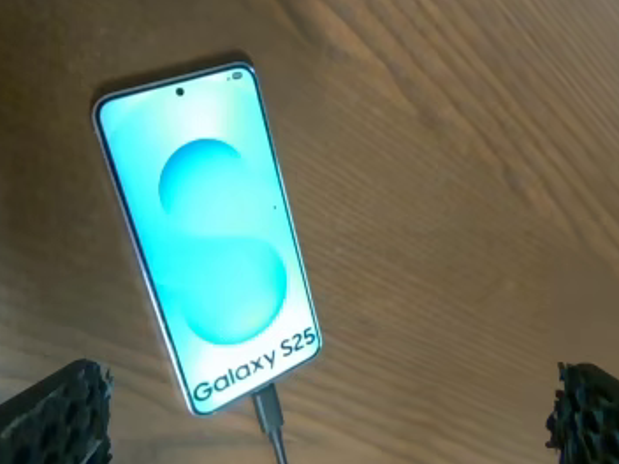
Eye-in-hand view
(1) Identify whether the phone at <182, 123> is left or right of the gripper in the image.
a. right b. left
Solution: b.
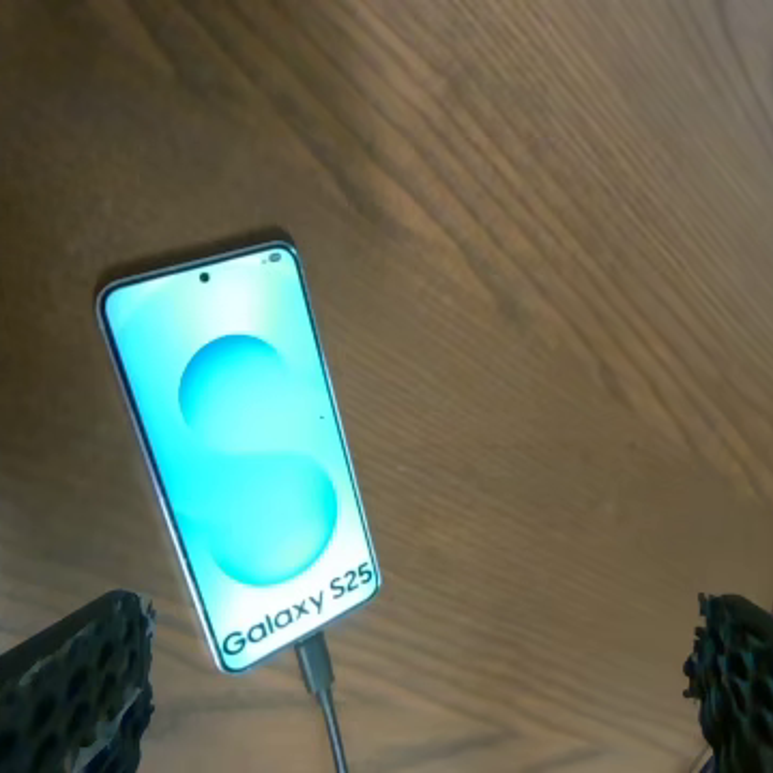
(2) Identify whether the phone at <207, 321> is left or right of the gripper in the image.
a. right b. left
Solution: b.
